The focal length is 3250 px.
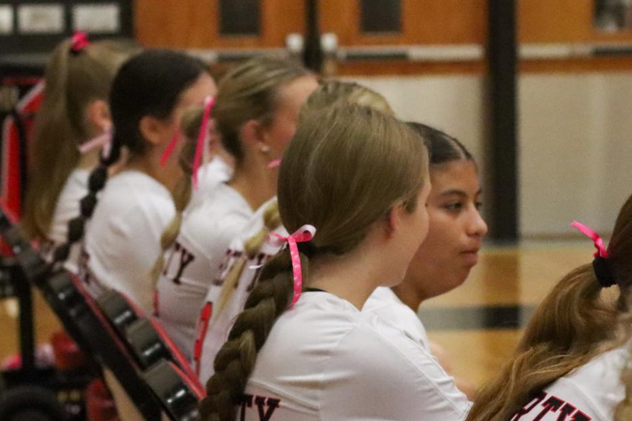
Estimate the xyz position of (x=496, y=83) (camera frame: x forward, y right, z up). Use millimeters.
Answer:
(16827, 934, 656)

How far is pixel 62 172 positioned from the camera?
852 cm

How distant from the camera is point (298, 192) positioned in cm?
419

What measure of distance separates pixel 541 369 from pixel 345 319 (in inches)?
29.0

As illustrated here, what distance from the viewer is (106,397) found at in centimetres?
722

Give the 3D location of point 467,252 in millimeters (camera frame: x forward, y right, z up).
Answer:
(5065, 236, -66)

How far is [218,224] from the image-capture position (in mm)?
6293

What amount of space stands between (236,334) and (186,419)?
0.69 feet

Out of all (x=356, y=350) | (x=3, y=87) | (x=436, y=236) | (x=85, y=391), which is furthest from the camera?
(x=3, y=87)

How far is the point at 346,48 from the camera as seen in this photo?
55.3ft

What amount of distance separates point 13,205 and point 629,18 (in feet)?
23.9

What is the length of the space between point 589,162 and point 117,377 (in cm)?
1217

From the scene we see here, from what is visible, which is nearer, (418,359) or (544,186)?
(418,359)

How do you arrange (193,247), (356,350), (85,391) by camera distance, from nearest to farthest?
1. (356,350)
2. (193,247)
3. (85,391)

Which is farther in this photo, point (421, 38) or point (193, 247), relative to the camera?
point (421, 38)

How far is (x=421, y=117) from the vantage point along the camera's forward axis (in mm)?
17133

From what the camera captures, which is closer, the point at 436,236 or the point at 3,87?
the point at 436,236

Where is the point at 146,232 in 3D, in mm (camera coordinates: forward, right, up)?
(7280, -379, -48)

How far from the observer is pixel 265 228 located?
5468 mm

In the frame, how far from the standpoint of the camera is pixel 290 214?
422 centimetres

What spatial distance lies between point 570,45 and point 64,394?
738 cm

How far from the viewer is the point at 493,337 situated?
10743 millimetres

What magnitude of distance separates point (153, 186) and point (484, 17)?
9.72 metres
